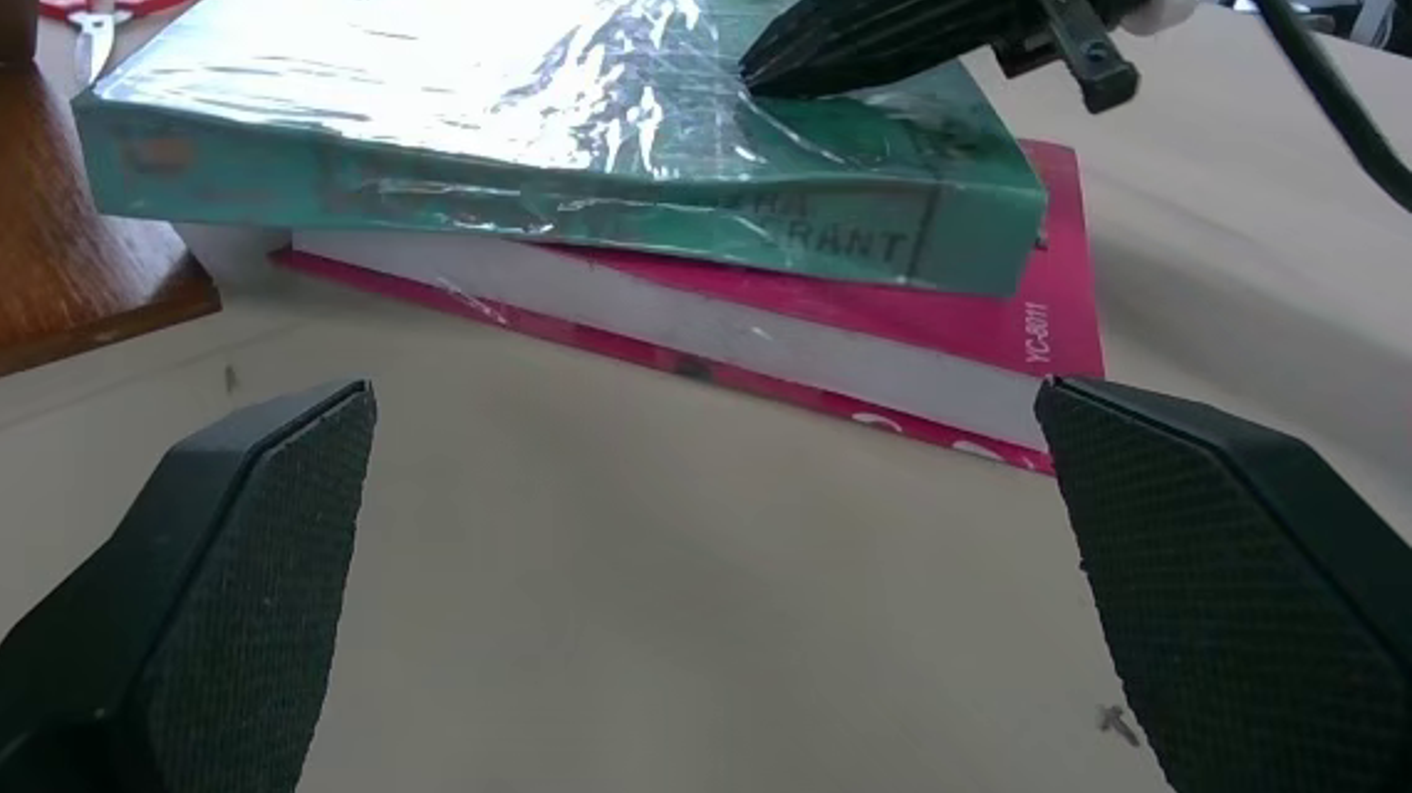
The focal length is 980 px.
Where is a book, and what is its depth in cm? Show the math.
Location: (573, 85)
Edge pixels: (115, 71), (1018, 150)
Apparent size = √((1018 − 115)² + (150 − 71)²) = 906 px
Physical size ≈ 22.7 cm
Distance = focal length × physical size / apparent size = 980 × 22.7 / 906 = 24.6 cm
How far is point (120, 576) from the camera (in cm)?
6.3
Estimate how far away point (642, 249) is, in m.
0.240
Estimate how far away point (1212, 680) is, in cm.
7.3
